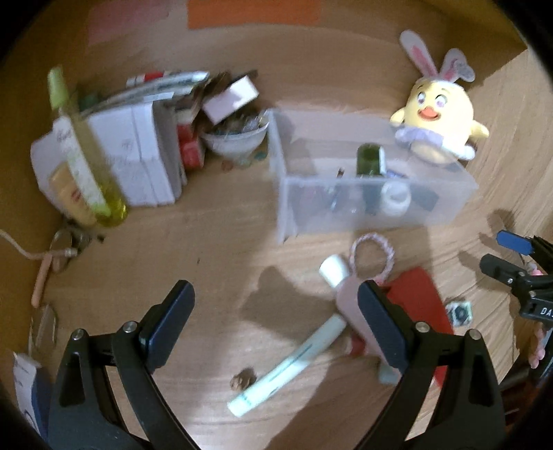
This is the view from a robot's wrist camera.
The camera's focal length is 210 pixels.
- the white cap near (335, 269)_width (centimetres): 2.3
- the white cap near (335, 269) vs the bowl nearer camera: white cap
